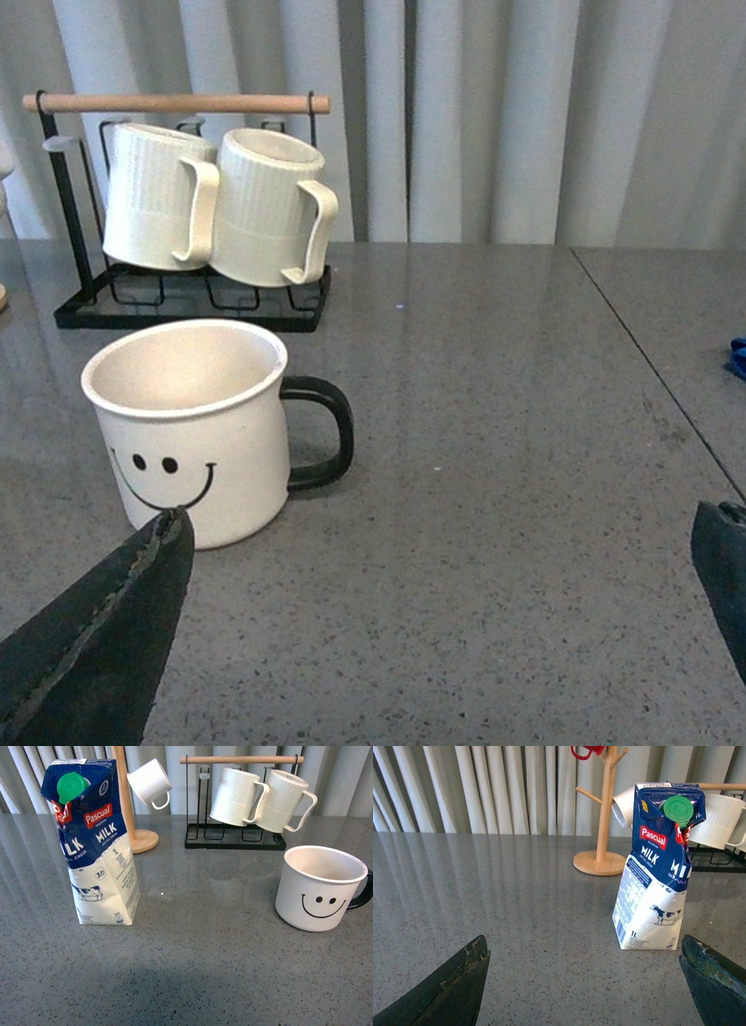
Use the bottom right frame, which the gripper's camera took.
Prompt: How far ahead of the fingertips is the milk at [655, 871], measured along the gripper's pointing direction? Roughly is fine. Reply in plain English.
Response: To be level with the milk at [655, 871], the gripper must still advance 0.15 meters.

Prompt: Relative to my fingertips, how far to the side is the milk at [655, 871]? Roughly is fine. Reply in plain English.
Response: With respect to the gripper tips, the lateral displacement of the milk at [655, 871] is 0.10 meters right.

